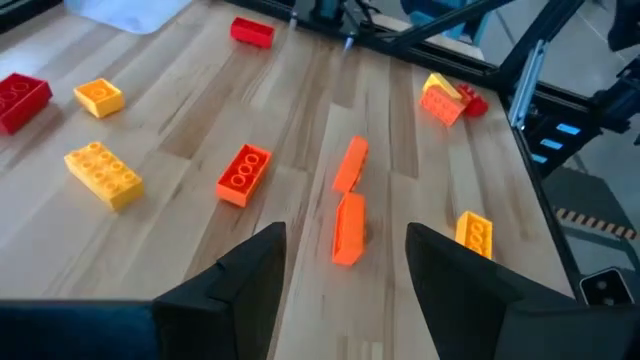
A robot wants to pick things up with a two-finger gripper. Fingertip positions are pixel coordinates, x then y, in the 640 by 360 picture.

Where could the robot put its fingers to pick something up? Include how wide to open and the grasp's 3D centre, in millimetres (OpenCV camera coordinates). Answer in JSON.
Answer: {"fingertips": [[220, 169], [268, 189]], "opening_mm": 54, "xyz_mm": [-82, -4, 340]}

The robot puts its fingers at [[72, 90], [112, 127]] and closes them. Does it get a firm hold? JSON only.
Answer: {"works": true}

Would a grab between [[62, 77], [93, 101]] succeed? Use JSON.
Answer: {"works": false, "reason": "finger_hits_object"}

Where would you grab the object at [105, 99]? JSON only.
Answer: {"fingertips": [[68, 91], [136, 116]]}

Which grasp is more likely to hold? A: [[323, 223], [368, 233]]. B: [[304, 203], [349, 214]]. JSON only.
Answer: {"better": "A", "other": "finger_hits_object"}

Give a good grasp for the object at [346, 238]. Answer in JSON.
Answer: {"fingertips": [[326, 228], [368, 238]]}

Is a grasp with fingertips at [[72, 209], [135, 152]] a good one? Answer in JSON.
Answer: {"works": true}

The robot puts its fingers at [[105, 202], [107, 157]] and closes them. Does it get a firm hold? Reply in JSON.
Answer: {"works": false, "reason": "too_narrow"}

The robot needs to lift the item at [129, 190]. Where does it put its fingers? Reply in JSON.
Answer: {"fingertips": [[77, 195], [133, 164]]}

